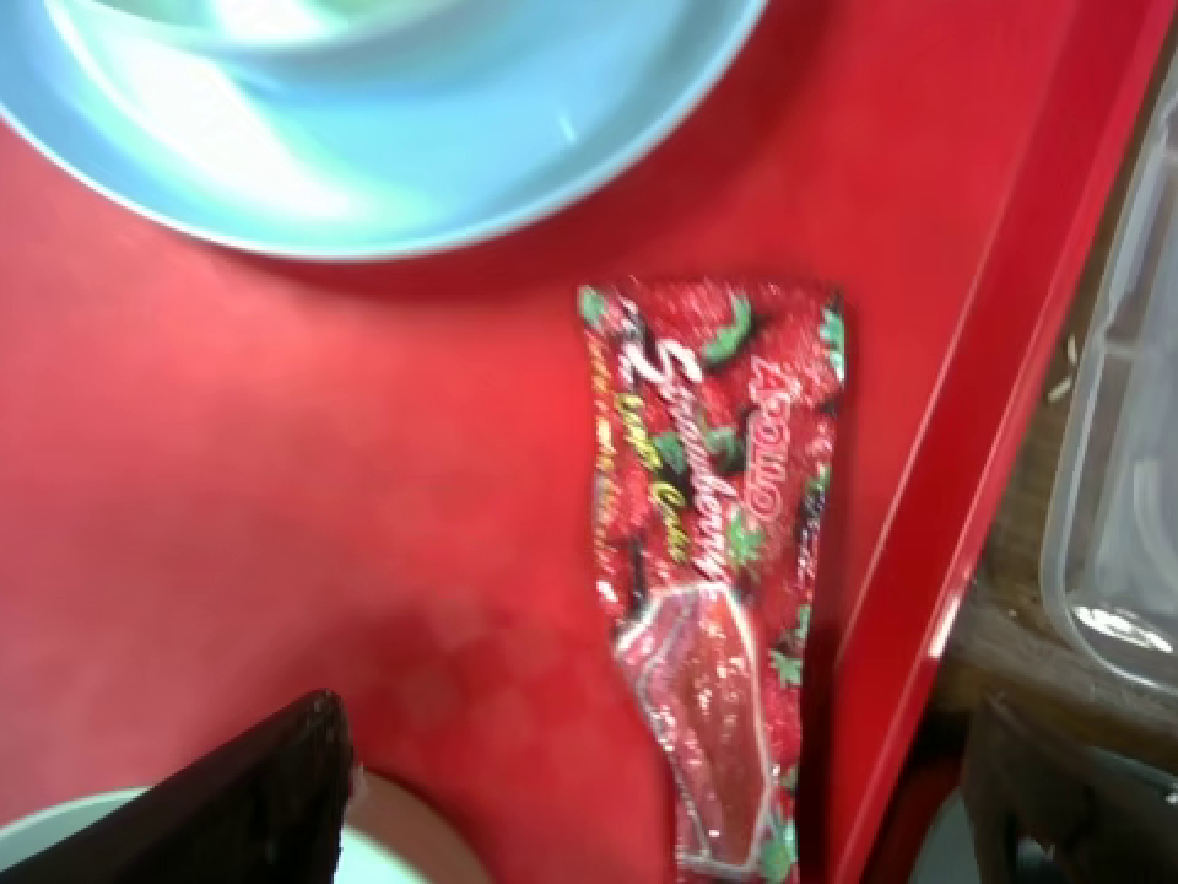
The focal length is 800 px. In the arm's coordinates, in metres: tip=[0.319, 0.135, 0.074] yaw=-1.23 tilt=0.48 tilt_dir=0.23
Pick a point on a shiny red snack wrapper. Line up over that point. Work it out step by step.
Shiny red snack wrapper: pixel (708, 566)
Going straight down, the gripper lands at: (637, 620)
Gap right in the picture ≈ 0.016 m
Gap up in the picture ≈ 0.011 m
Picture right, in the arm's axes = (cos(yaw), sin(yaw)) = (cos(-1.23), sin(-1.23)) = (0.334, -0.942)
Picture up, in the arm's axes = (-sin(yaw), cos(yaw)) = (0.942, 0.334)
Move = gap right × picture right + gap up × picture up = 0.016 × (0.334, -0.942) + 0.011 × (0.942, 0.334) = (0.016, -0.011) m
Goal = tip + move = (0.319, 0.135) + (0.016, -0.011) = (0.335, 0.124) m
Distance to move = √(0.016² + (-0.011)²) = 0.019 m
Lined up before moving (within 0.02 m)? 0.019 < 0.02, so yes
